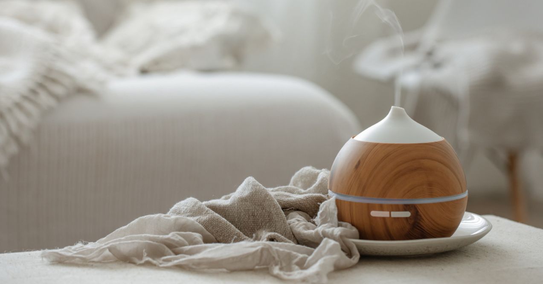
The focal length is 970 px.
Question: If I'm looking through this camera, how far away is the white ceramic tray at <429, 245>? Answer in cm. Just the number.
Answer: 113.6

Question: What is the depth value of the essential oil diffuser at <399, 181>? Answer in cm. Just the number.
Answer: 113.0

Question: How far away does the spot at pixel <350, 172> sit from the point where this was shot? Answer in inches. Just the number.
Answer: 45.6

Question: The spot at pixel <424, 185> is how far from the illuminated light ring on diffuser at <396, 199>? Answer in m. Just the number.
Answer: 0.036

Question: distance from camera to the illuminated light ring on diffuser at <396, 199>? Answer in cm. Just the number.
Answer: 113.0

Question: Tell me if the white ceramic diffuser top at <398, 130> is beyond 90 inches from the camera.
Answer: No.

